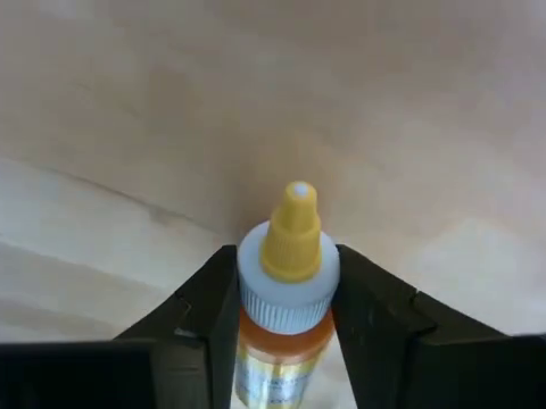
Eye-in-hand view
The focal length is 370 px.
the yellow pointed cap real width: 1.2 cm
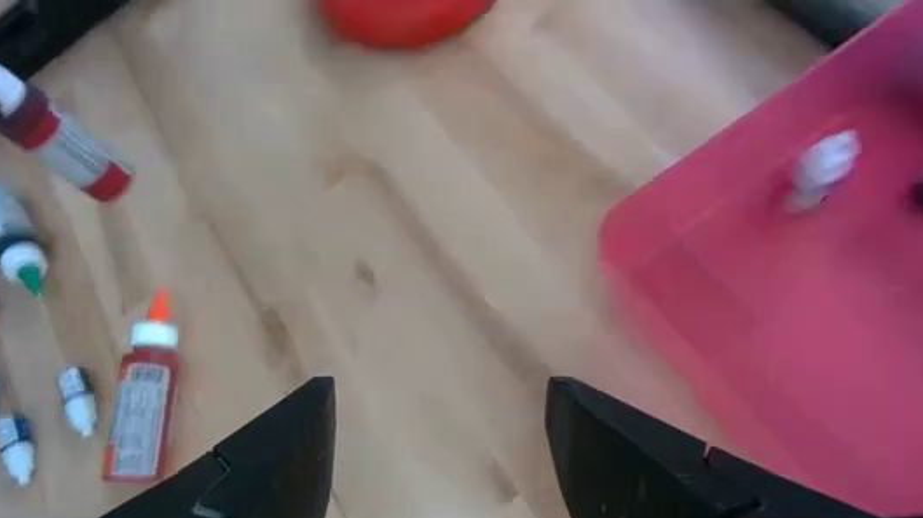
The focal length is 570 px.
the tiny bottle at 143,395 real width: 3.3 cm
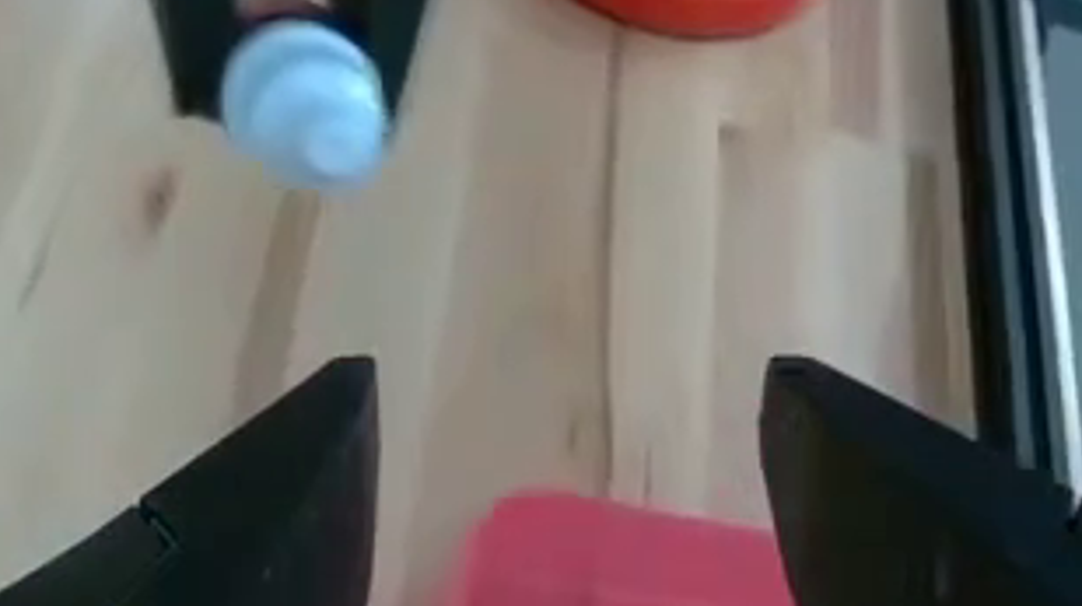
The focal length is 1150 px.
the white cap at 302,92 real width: 1.9 cm
